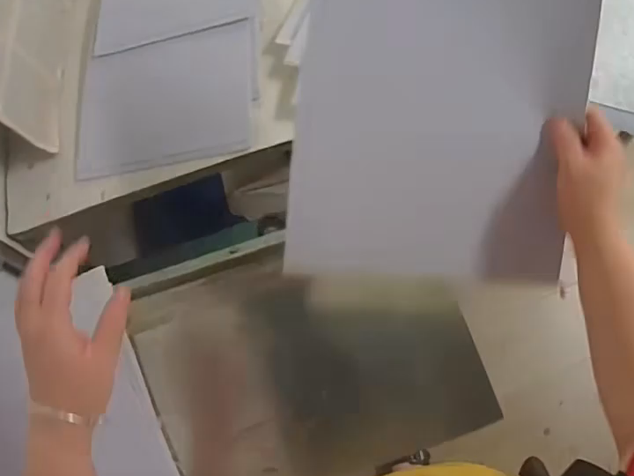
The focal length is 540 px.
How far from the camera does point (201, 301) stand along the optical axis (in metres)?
0.581

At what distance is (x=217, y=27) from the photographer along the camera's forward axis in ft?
2.455

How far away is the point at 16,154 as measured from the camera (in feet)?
2.438

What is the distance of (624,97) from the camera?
2.315ft

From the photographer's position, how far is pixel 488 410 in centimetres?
51.2

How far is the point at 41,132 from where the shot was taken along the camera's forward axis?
70.9 cm

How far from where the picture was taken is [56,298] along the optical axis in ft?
1.203
